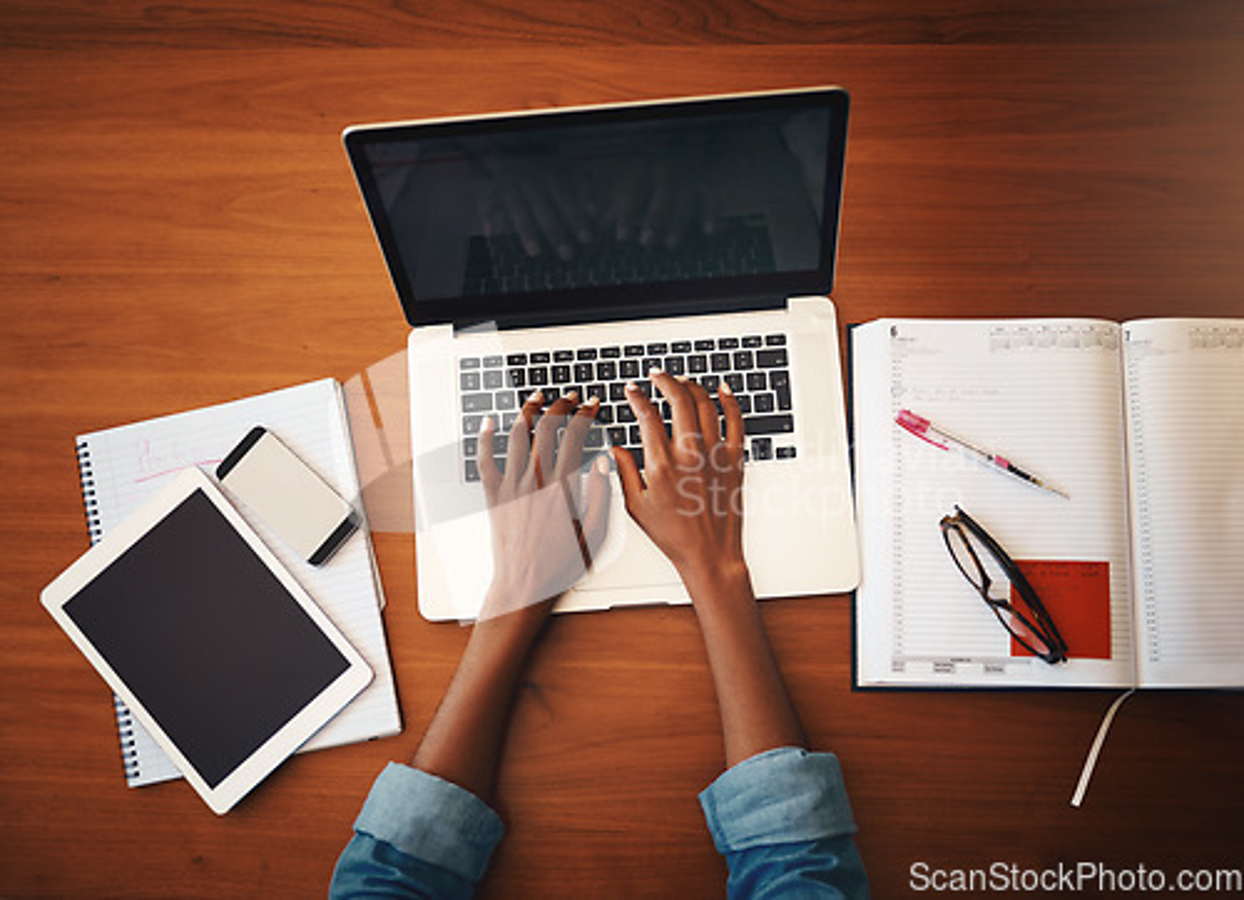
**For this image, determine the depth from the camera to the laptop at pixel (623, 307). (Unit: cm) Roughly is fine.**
74

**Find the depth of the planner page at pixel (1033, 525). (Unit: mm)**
729

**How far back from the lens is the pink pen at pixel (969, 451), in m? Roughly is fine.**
0.73

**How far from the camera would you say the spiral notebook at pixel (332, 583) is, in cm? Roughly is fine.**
76

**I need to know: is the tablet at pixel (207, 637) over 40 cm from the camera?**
yes

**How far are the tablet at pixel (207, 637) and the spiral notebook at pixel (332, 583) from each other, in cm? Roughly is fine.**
11

